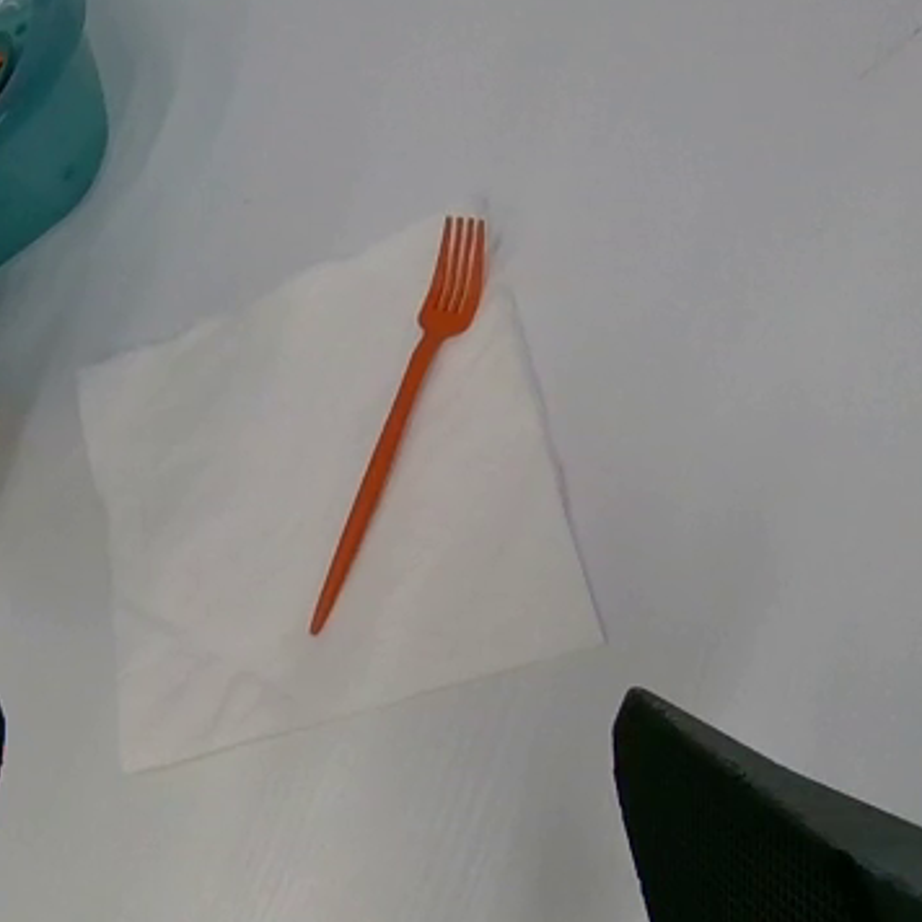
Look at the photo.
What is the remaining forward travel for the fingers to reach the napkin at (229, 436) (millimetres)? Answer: Approximately 251 mm.
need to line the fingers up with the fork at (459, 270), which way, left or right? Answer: Right.
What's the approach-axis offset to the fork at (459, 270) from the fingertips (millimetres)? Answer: Approximately 276 mm.
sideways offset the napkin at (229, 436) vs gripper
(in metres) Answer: Left: 0.039 m.
